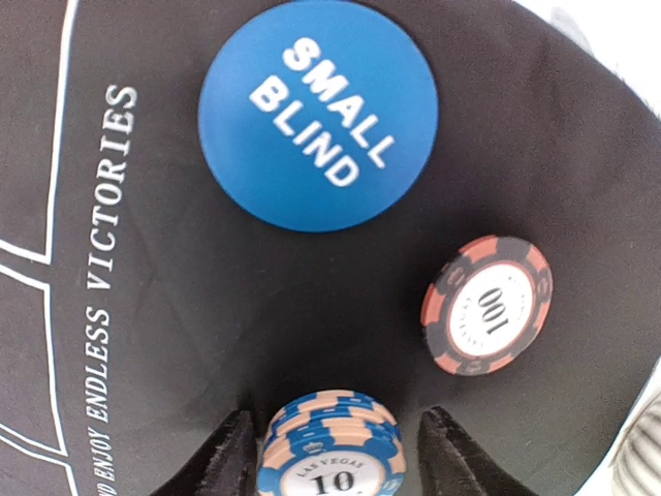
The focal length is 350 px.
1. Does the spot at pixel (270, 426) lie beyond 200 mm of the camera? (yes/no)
no
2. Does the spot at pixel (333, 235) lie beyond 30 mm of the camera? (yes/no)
yes
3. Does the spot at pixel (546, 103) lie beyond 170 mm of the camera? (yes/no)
no
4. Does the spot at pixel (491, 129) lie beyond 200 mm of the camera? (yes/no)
no
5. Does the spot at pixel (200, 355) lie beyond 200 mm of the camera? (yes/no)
no
